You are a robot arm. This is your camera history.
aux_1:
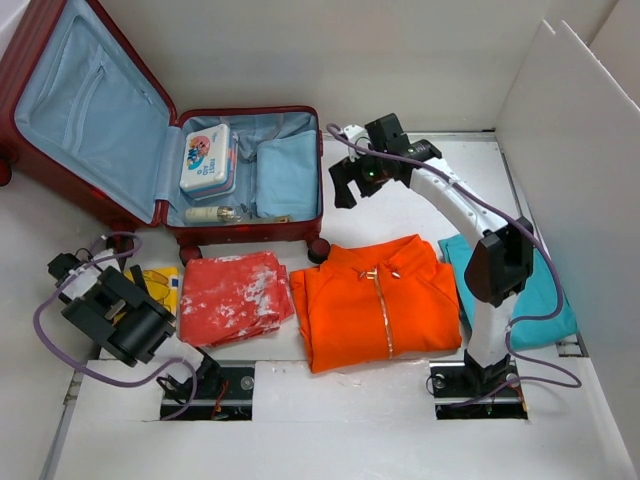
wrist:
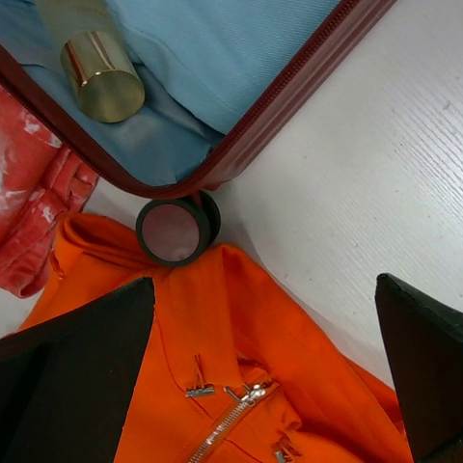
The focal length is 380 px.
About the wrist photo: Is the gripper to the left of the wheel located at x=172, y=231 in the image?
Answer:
No.
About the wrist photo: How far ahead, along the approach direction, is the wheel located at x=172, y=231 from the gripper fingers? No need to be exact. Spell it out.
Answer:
Ten centimetres.
